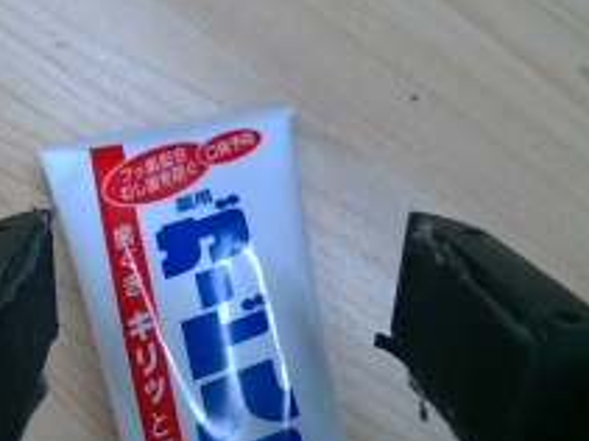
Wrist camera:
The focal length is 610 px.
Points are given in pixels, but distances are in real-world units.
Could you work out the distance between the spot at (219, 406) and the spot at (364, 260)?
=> Best guess: 2.4 in.
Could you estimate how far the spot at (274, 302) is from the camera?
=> I'd estimate 4.9 in.
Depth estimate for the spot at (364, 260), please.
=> I'd say 6.3 in.
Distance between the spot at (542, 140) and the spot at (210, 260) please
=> Approximately 4.2 in.
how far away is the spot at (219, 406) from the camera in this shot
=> 4.5 in, roughly.
